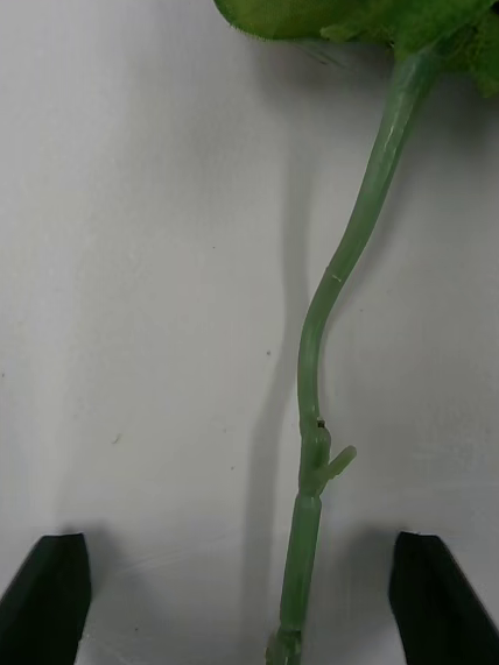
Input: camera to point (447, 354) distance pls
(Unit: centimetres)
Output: 10 cm
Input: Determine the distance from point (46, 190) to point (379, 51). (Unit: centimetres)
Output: 8 cm
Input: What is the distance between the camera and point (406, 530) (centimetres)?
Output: 11 cm
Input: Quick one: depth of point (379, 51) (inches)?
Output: 4 in
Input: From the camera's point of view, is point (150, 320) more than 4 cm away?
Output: Yes
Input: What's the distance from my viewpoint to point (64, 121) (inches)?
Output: 4 in
